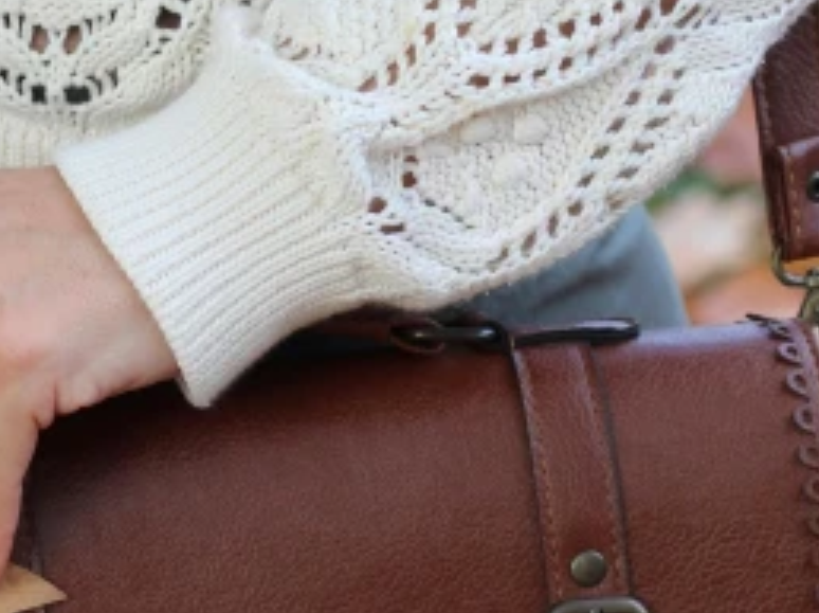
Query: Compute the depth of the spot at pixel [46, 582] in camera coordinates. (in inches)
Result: 38.7 in.
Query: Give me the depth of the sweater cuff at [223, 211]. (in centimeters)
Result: 95.9 cm.
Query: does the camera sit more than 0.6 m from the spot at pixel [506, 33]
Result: Yes.
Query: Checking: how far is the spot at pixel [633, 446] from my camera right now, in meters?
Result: 1.009 m.
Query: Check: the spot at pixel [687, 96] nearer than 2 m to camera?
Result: Yes.
